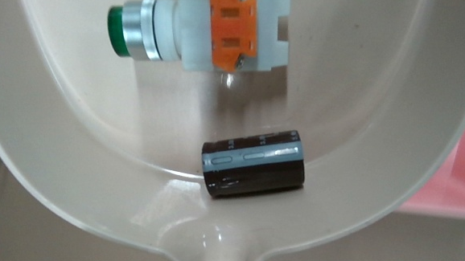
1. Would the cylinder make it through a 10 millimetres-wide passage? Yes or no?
no
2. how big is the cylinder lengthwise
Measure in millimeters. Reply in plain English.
About 54 millimetres.
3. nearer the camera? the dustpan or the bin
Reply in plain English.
The dustpan, it seems.
